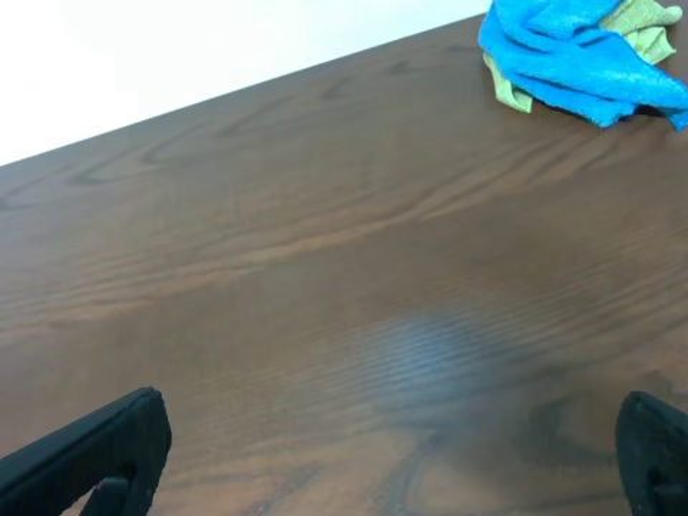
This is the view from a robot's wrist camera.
(1) the depth at the blue cloth at [569, 62] (cm)? Number only.
Solution: 42.8
(2) up or down in the cam view to aim at the blue cloth at [569, 62]
Solution: up
(3) Tell me the sideways distance I'd have to cover to line up with the blue cloth at [569, 62]. I need it in cm. Number only. Positive means right.
Solution: 16.7
